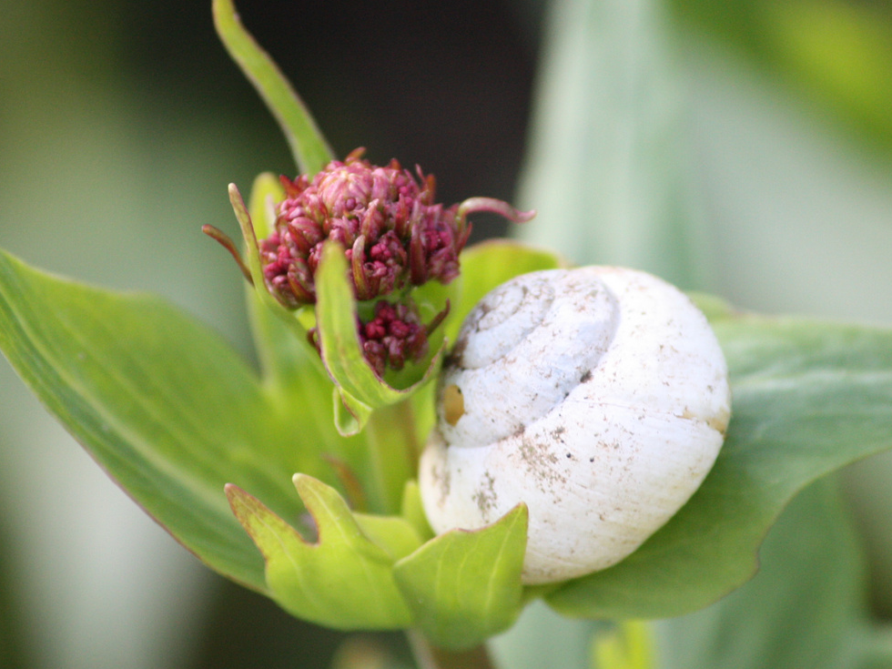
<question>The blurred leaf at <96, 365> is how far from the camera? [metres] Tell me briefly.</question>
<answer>The blurred leaf at <96, 365> appears at a camera distance of 0.087m.</answer>
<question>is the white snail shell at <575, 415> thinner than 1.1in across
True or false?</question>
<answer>true</answer>
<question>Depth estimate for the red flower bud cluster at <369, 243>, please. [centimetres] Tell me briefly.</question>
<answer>Looking through the camera, the red flower bud cluster at <369, 243> is about 7.9cm away.</answer>
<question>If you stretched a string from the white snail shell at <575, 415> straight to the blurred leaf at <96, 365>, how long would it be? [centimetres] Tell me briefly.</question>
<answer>Between the white snail shell at <575, 415> and the blurred leaf at <96, 365>, the distance is 2.4cm.</answer>
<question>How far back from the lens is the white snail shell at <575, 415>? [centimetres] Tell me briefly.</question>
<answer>Looking through the camera, the white snail shell at <575, 415> is about 7.8cm away.</answer>
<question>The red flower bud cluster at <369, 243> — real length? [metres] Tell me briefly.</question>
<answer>The length of the red flower bud cluster at <369, 243> is about 0.014m.</answer>
